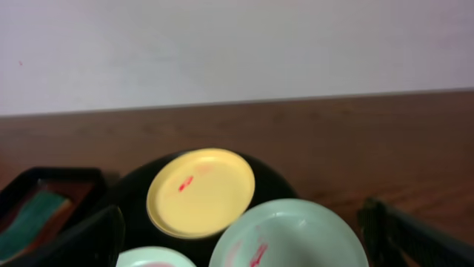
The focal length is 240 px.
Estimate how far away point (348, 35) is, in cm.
53.4
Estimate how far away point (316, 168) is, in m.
0.437
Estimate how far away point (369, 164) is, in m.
0.428
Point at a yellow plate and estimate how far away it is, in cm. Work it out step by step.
Pixel: (201, 189)
Edge pixels: (148, 193), (252, 193)
Size in pixels = 252 - 148 = 104 px
True size ~ 18.0 cm
Depth = focal length * true size / size in pixels = 240 * 18.0 / 104 = 41.5 cm
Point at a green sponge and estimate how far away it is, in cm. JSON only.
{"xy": [40, 208], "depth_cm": 41.0}
